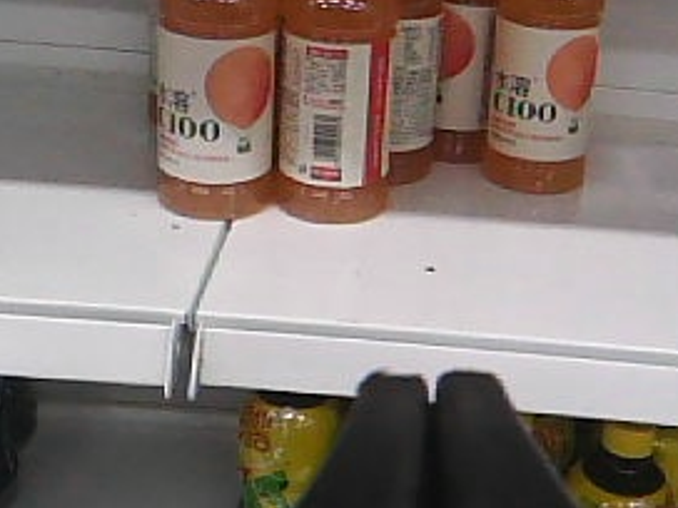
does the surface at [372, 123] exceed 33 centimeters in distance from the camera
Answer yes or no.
Yes.
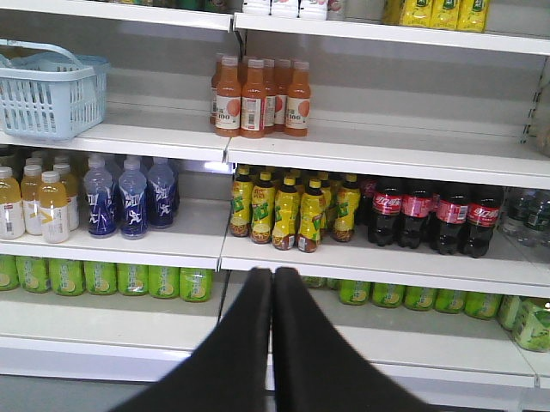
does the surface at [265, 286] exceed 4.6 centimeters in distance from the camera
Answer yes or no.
Yes.
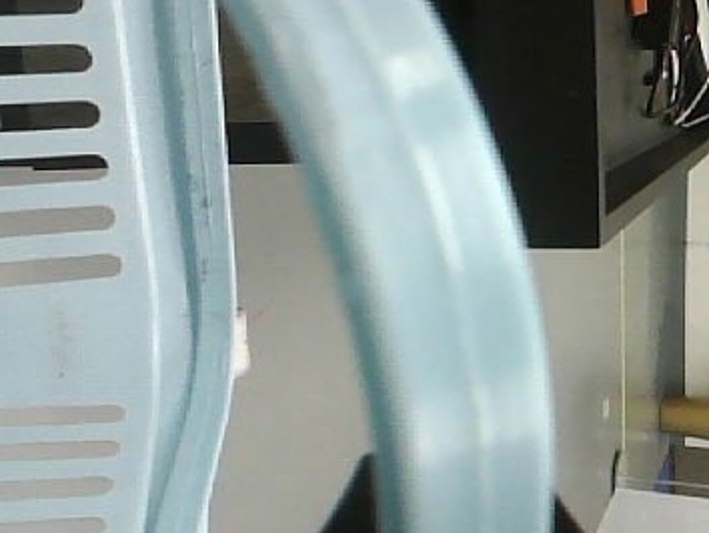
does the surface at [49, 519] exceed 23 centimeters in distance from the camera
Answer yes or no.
Yes.
